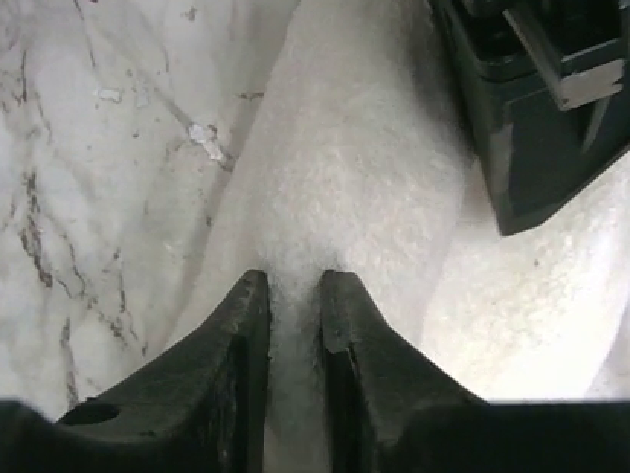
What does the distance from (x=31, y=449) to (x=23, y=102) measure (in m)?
0.16

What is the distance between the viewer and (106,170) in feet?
0.60

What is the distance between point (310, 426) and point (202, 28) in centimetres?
11.5

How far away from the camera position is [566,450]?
3.3 cm

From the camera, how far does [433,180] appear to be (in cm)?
16.5

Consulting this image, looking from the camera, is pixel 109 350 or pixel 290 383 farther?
pixel 109 350

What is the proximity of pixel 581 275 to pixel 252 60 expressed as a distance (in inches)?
4.63

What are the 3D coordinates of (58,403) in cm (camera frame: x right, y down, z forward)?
(-6.7, 4.4, 17.8)

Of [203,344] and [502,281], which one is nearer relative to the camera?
[203,344]

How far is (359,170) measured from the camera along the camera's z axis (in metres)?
0.16

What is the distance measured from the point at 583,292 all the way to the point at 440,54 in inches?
3.44

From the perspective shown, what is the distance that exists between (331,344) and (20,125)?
0.383ft

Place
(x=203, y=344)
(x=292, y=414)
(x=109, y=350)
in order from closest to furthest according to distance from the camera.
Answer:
(x=203, y=344) < (x=292, y=414) < (x=109, y=350)

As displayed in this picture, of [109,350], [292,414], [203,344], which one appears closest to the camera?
[203,344]

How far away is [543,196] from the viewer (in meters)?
0.17

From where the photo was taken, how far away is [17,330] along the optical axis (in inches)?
6.89

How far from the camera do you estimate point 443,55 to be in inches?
6.39

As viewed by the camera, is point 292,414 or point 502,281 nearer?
point 292,414

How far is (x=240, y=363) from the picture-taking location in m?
0.09

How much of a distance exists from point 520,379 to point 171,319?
10.3cm

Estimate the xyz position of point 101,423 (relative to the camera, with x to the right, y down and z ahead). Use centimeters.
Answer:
(-2.3, 2.0, 7.1)

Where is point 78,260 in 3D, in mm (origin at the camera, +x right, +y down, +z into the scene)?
(-64, 6, 180)

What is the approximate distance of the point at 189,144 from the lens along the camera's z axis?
0.19m
